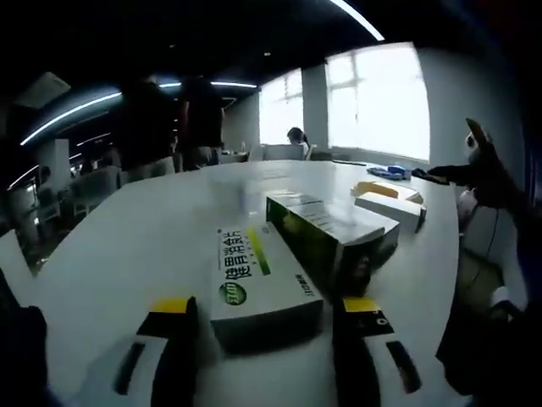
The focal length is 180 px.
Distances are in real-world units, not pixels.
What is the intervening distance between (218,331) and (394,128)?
2851mm

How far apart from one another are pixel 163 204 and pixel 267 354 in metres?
0.40

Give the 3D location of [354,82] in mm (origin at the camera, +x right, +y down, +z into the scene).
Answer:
(1411, -2186, 2117)

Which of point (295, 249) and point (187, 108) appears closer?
point (295, 249)

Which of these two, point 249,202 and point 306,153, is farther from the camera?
point 306,153

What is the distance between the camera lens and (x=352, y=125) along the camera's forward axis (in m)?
2.49

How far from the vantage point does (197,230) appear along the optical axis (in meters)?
0.25

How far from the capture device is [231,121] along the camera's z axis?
555.9cm

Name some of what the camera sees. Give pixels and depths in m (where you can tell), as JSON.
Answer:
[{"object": "white medicine box", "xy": [254, 275], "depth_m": 0.108}, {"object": "window", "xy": [283, 110]}, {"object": "white table", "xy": [144, 237], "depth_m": 0.222}]

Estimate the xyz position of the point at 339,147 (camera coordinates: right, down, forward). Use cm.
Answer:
(123.7, -119.2, 284.9)

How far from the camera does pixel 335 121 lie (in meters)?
2.77

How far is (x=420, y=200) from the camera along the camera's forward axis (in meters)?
0.37

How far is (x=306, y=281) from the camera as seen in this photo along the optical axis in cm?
10.2

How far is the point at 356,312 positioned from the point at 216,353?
8.7 cm

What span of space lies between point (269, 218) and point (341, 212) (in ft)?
0.27

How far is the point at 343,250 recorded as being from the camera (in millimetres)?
112

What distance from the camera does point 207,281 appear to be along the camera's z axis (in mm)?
150

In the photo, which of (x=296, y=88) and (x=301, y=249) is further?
(x=296, y=88)
